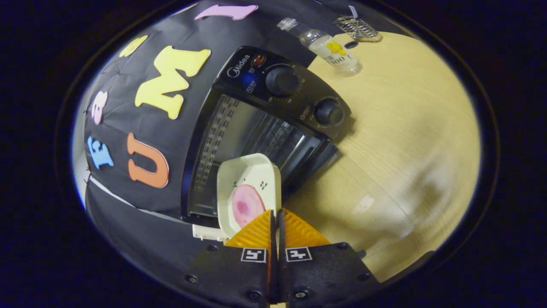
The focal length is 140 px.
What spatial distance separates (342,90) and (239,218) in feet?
1.05

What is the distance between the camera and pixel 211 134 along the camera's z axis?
0.493 feet

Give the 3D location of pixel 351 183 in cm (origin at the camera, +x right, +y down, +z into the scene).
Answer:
(10.9, 4.1, 16.7)

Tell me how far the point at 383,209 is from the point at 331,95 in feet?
0.55

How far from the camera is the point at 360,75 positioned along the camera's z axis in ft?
0.60

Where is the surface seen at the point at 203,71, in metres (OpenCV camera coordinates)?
(-0.270, -0.373, 0.376)

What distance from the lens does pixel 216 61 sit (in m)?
0.37

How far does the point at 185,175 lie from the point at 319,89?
215 mm

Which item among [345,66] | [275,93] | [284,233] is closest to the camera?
[284,233]

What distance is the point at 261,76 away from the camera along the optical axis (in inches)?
4.32

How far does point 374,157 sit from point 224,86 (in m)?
0.20

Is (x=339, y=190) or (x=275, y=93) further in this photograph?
(x=339, y=190)

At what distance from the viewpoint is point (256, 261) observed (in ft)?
0.18

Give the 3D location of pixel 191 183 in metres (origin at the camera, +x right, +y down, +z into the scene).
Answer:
(-0.125, 0.044, 0.178)

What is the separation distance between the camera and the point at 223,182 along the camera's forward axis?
226mm

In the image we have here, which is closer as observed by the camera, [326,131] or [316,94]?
[316,94]

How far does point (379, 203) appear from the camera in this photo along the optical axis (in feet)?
0.39

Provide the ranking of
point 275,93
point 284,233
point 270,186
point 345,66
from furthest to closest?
point 345,66 → point 270,186 → point 275,93 → point 284,233

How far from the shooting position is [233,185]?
0.22 m

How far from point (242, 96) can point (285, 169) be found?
14.5 centimetres

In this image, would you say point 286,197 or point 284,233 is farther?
point 286,197

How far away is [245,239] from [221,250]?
0.088ft

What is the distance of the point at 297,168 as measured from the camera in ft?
0.71
